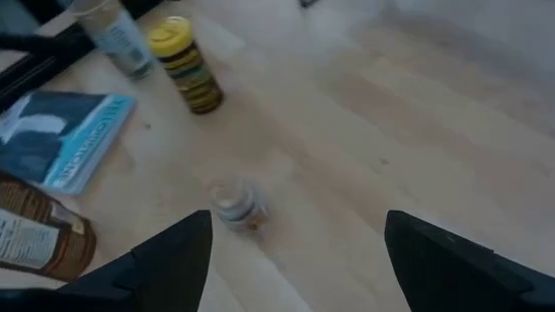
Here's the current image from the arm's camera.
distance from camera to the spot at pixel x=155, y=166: 38.3 centimetres
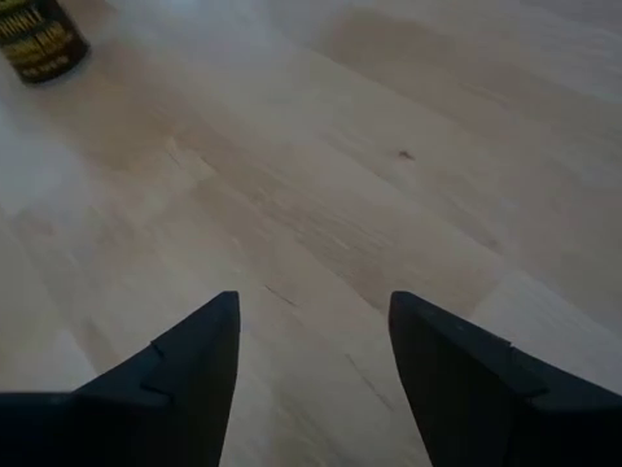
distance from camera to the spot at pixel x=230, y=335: 8.8 centimetres
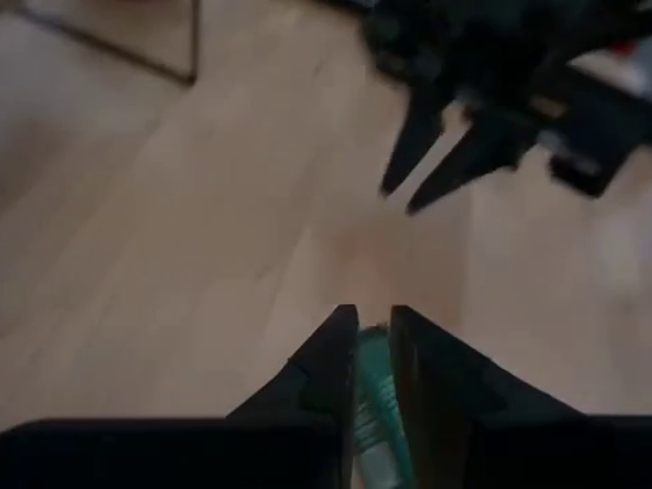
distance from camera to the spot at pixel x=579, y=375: 31.1 centimetres
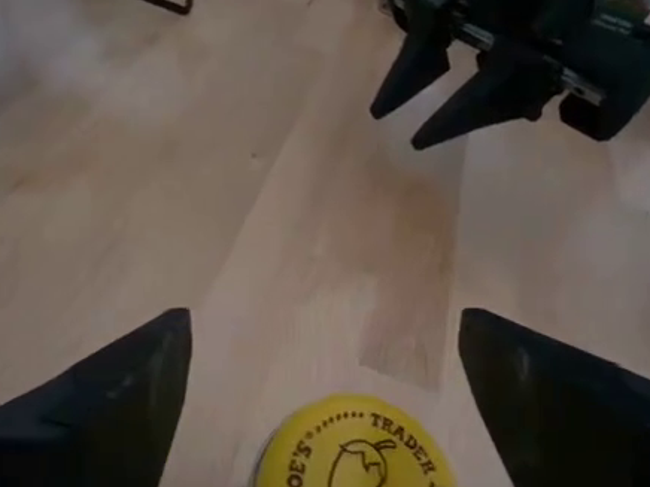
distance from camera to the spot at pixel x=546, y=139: 42.3 centimetres
